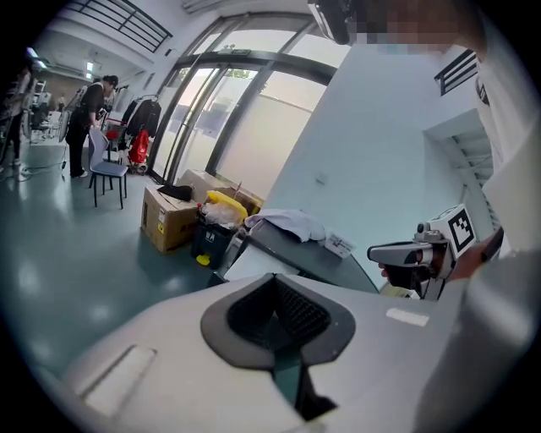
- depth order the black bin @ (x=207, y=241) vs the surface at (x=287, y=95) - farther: surface at (x=287, y=95)
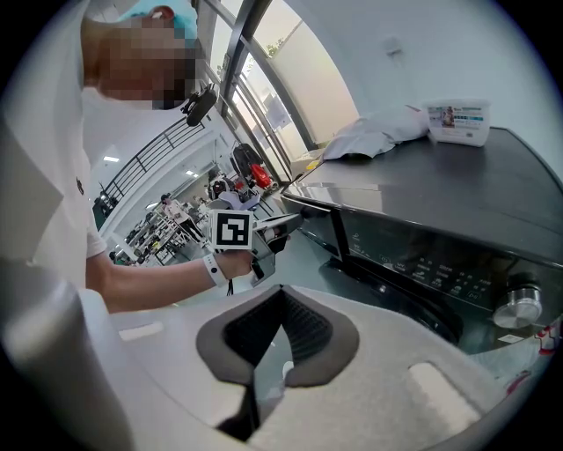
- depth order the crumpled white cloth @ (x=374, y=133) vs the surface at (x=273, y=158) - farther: surface at (x=273, y=158)
